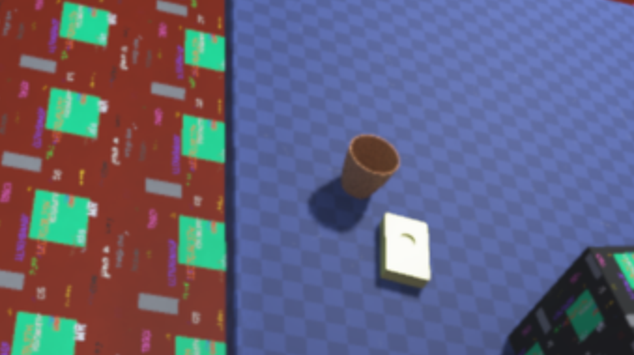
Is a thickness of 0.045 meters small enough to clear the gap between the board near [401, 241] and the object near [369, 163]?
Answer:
No
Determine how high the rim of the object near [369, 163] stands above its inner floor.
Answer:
0.038 meters
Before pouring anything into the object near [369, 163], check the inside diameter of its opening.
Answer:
0.045 meters
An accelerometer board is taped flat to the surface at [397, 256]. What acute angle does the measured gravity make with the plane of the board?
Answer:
89°
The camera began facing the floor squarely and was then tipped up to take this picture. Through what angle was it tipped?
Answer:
47°
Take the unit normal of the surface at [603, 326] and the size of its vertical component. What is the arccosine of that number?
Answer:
90°
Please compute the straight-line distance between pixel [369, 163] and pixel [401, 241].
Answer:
0.088 meters
